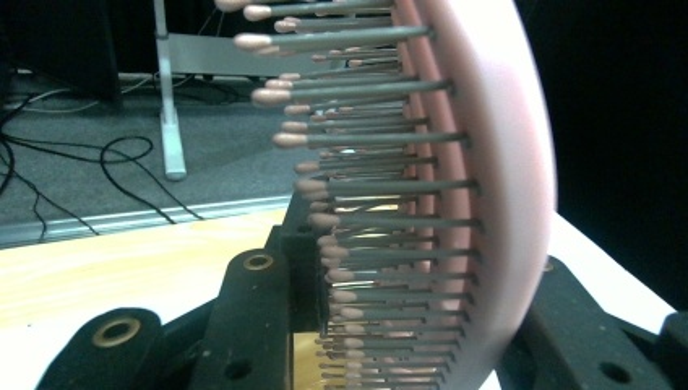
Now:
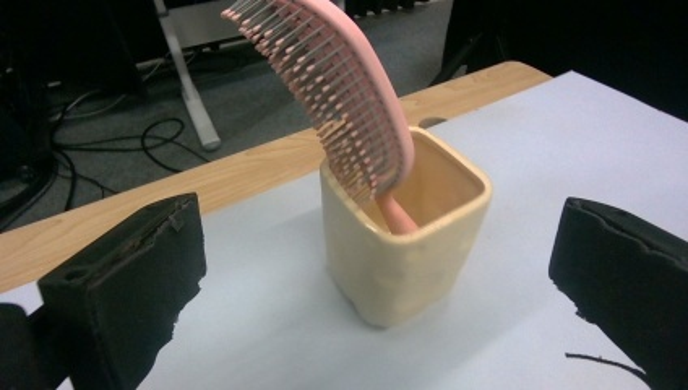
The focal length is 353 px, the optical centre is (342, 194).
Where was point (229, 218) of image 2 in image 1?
hidden
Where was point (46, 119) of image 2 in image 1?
[1, 105]
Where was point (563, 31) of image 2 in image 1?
hidden
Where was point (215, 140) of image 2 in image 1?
[180, 171]
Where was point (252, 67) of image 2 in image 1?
[240, 105]
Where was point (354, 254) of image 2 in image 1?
out of view
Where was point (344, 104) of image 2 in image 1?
moved
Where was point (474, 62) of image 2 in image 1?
hidden
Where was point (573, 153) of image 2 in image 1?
hidden
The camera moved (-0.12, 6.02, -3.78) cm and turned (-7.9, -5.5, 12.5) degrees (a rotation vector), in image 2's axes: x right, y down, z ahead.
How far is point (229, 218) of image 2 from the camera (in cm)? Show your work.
Same point in image 1: hidden, so can't triangulate
Estimated depth ≈ 32.6 cm
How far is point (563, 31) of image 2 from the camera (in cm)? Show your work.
Same point in image 1: hidden, so can't triangulate
Estimated depth ≈ 106.1 cm
